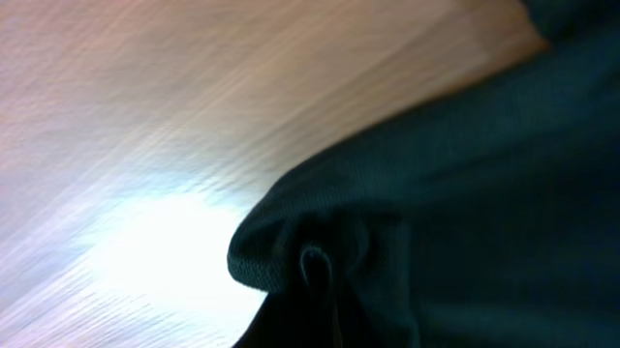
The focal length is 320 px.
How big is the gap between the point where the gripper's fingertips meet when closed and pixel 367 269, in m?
0.022

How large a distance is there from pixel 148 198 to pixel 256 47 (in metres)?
0.067

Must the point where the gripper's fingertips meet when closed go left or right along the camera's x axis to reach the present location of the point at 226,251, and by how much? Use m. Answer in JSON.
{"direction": "left", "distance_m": 0.028}

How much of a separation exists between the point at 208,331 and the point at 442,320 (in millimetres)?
84

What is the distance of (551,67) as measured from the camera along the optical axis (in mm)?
82

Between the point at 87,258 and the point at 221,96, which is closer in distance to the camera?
the point at 221,96

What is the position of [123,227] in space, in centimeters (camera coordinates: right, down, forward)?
(-7.1, 2.1, 12.0)

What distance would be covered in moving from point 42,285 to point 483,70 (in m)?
0.187

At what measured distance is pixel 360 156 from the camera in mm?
95

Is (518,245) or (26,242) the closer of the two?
(518,245)

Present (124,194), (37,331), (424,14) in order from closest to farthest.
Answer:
(424,14) → (124,194) → (37,331)

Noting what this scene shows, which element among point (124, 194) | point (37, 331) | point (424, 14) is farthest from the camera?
point (37, 331)

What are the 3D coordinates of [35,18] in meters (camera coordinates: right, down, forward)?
(-0.103, -0.059, 0.119)

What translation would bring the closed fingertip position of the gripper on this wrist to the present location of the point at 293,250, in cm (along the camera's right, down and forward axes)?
(-0.4, -1.0, 0.4)

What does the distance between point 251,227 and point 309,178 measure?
26 mm

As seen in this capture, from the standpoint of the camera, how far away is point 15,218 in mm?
134

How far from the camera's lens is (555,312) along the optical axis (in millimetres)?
100

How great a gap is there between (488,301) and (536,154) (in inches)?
1.97

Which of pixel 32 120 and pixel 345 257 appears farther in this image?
pixel 32 120

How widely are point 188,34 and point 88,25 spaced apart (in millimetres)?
42

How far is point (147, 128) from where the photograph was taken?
113 millimetres

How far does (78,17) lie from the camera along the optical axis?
0.114 metres

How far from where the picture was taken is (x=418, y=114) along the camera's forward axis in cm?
9.0

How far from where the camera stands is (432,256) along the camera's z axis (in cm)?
10.3

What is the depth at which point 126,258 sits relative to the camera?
0.400ft

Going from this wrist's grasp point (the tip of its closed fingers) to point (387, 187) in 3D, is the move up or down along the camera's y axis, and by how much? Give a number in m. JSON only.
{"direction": "up", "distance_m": 0.030}

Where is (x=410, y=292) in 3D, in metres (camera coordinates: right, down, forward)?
(0.035, 0.040, 0.105)
